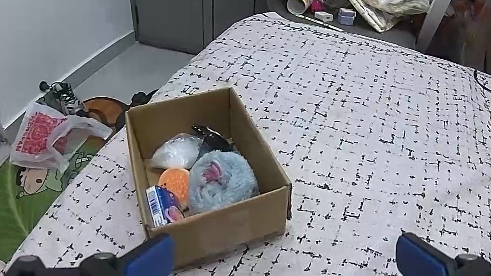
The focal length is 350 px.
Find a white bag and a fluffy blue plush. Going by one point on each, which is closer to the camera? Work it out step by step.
White bag: pixel (177, 152), depth ≈ 43.5 cm
Fluffy blue plush: pixel (223, 181), depth ≈ 37.5 cm
Comparison: 37.5 < 43.5
Closer to the camera: fluffy blue plush
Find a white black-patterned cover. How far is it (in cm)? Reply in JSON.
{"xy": [383, 132], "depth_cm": 56.1}
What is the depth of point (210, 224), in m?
0.331
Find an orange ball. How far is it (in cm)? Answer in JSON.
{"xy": [176, 182], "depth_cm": 42.0}
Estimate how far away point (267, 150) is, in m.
0.398
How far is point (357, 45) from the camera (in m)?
0.789
